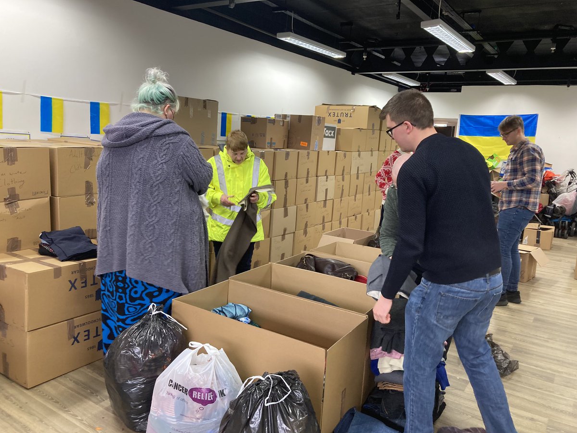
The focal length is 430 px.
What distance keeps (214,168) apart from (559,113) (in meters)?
8.48

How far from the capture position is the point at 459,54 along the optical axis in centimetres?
790

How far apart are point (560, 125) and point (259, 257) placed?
760 centimetres

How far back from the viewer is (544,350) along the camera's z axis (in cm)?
290

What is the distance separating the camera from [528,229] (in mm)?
5910

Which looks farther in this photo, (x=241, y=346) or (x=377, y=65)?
(x=377, y=65)

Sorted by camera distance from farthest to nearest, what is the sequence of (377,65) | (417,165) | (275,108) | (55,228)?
1. (377,65)
2. (275,108)
3. (55,228)
4. (417,165)

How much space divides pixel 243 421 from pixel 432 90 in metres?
10.5

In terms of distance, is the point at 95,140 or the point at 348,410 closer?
the point at 348,410

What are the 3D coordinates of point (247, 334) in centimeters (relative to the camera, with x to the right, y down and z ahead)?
(-16, 45, 165)

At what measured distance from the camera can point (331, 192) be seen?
537 centimetres

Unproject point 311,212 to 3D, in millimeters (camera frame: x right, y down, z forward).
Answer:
(274, -42, 5023)

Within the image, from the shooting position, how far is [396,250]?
1.42 metres

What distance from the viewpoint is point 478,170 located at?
142 cm

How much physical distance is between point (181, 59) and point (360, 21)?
9.66ft

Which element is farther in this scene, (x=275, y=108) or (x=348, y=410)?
(x=275, y=108)

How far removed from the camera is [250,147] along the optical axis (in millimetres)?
4656

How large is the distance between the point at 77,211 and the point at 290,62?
14.4 ft

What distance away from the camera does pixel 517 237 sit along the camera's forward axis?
3.51 meters

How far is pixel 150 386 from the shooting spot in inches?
67.4

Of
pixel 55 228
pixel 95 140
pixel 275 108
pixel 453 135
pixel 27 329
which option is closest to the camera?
pixel 27 329

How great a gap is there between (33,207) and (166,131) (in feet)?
3.80

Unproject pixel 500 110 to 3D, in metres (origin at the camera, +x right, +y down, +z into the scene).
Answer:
(4.58, -2.30, 9.27)
